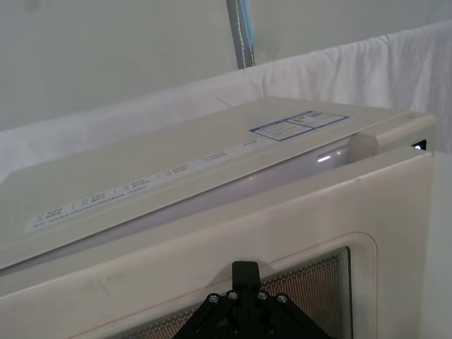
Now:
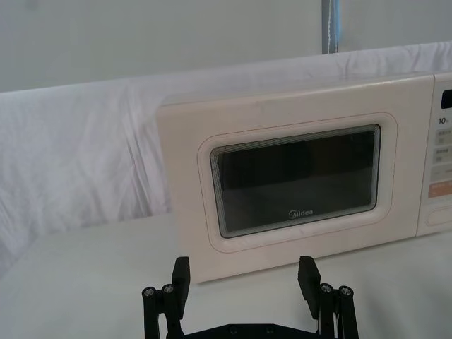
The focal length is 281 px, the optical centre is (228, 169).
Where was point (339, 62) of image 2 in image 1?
[253, 79]
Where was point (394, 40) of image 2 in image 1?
[311, 37]
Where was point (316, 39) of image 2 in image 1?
[226, 44]
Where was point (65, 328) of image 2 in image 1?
out of view
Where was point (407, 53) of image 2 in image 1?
[327, 58]
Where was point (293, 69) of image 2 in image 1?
[199, 97]
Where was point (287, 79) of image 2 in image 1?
[193, 111]
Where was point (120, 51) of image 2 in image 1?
out of view
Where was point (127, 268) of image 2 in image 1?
out of view
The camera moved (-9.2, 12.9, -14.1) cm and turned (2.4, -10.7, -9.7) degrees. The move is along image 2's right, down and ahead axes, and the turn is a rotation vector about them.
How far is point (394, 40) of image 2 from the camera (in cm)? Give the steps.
Same point in image 1: (311, 37)
Lens distortion: small
With the camera's turn undone = (311, 37) rotated by (-2.4, 10.7, 9.7) degrees = (392, 62)
Parallax in y = 62 − 40 = 22 px
Pixels from centre = 62 − 169 = -107 px
Depth = (focal length × move down − pixels from centre × move ahead) / parallax = (281 × 12.9 − (-107) × (-14.1)) / 22 = (3624.9 − 1508.7) / 22 = 2116.2 / 22 = 96.2 cm
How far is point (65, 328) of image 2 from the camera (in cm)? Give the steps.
Same point in image 1: out of view, so can't triangulate
Estimated depth ≈ 36.0 cm
